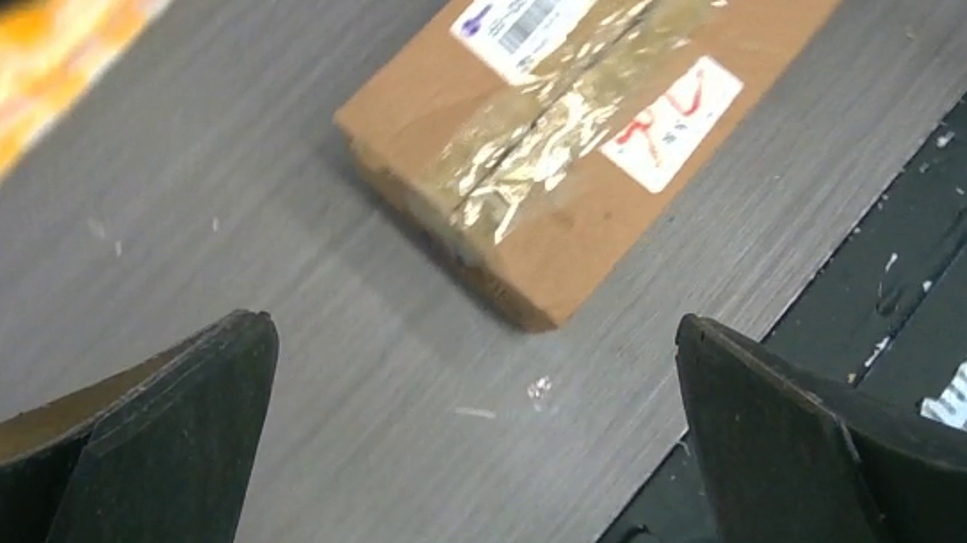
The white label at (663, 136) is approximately 29 mm in width.
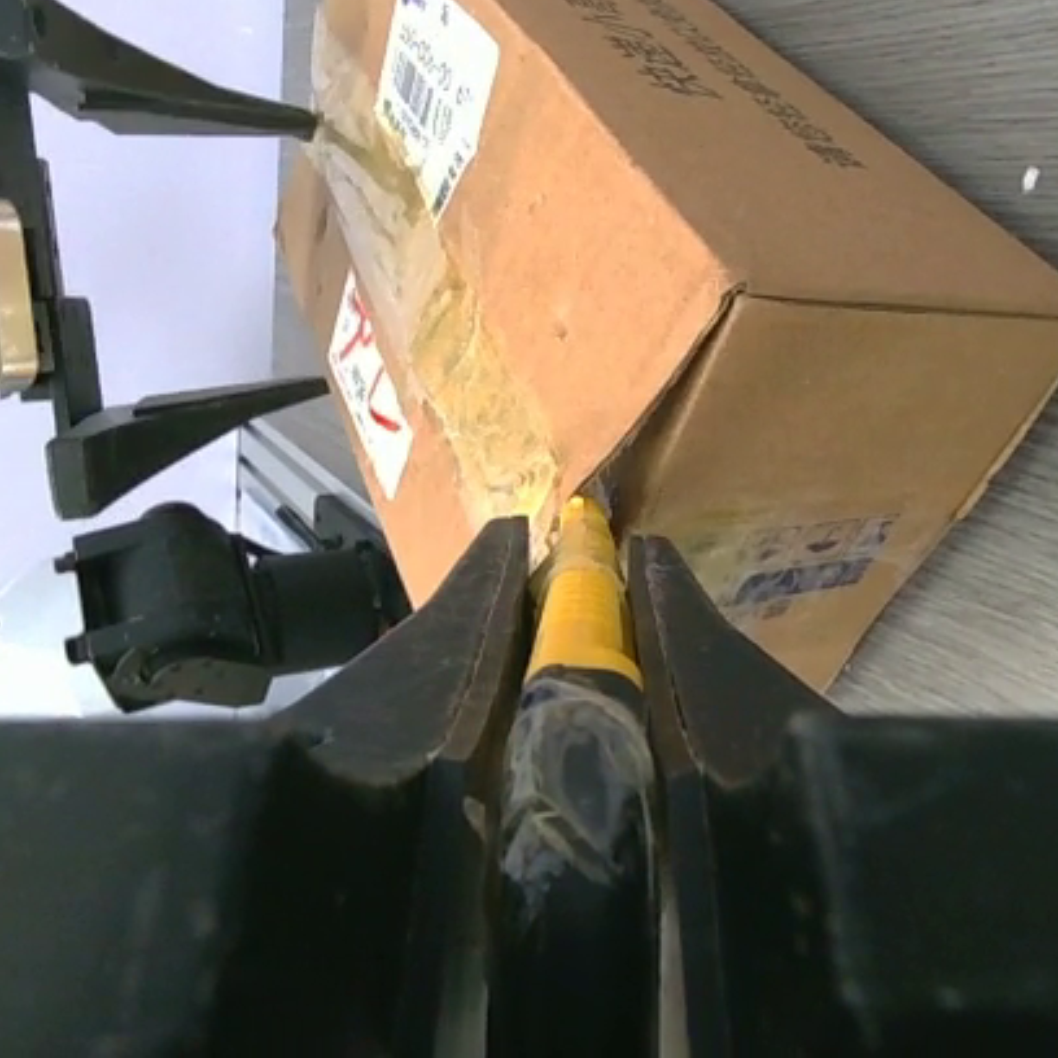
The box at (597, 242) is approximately 162 mm in width.
